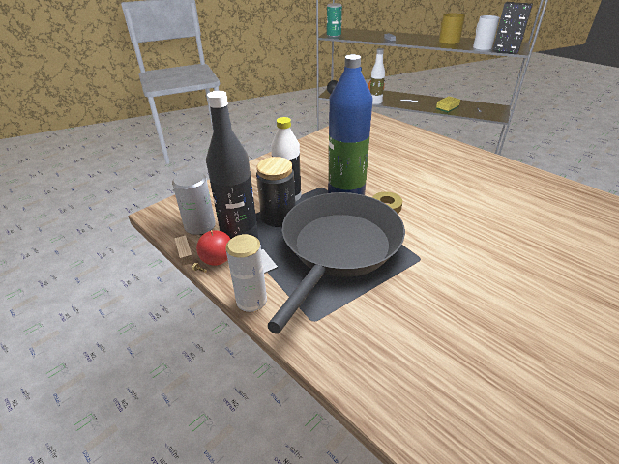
The distance from the camera to the can @ [193, 202] is 31 in.
In camera coordinates, the pan @ [338, 241] has a depth of 32 in.
In camera coordinates, pixel [368, 126] has a depth of 33 in.
